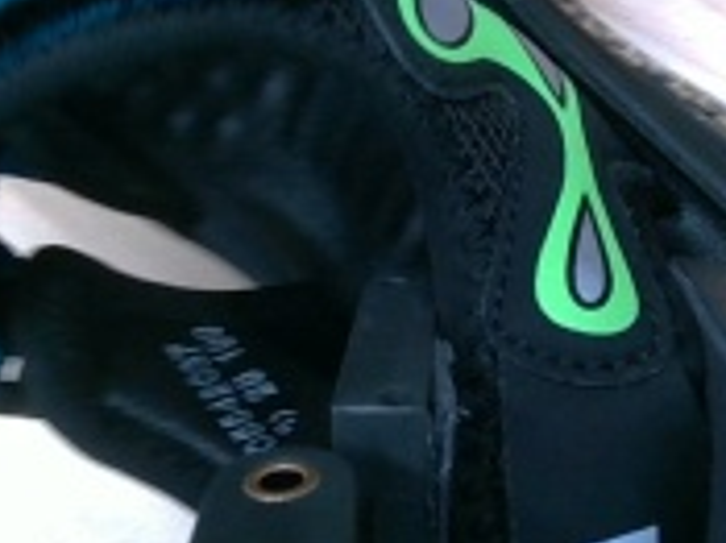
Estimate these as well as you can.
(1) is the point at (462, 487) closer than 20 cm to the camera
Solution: yep
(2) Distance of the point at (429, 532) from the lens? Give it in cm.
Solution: 7 cm
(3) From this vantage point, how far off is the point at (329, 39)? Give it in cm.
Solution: 8 cm
